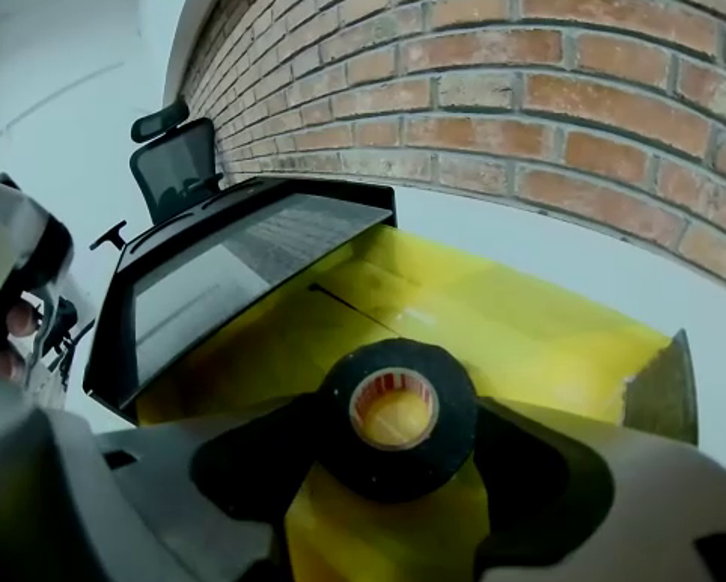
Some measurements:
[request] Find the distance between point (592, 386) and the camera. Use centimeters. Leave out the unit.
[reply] 8.3
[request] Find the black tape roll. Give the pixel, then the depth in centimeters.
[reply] (399, 418), 9.3 centimetres
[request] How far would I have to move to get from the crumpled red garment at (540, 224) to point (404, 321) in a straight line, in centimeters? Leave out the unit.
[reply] Can't see any crumpled red garment
